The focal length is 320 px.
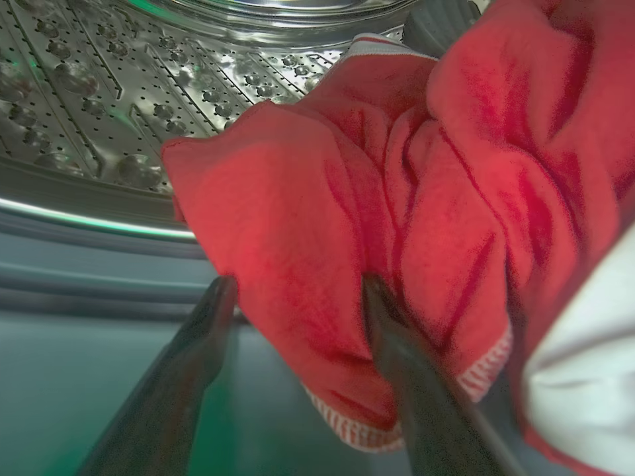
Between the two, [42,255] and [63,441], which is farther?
[42,255]

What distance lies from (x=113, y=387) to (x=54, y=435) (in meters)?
0.019

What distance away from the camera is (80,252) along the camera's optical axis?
11.2 centimetres

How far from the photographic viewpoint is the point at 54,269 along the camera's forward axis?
0.106 metres

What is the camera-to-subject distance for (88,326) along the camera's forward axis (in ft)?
0.333

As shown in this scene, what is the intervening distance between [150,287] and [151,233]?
0.071 ft

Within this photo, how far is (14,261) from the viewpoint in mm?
102

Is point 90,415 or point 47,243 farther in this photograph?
point 47,243

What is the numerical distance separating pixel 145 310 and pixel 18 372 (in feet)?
0.131

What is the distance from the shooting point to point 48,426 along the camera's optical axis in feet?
0.274

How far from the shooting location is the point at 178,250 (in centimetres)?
12.3

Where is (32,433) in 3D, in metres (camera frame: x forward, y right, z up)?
(0.081, -0.081, -0.056)

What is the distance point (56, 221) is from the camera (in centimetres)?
11.3

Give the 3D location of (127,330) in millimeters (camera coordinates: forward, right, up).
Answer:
(106, -66, -32)

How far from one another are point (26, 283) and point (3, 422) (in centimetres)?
4.4

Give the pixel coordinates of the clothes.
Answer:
[284,218]

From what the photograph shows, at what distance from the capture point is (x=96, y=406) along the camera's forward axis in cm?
9.0
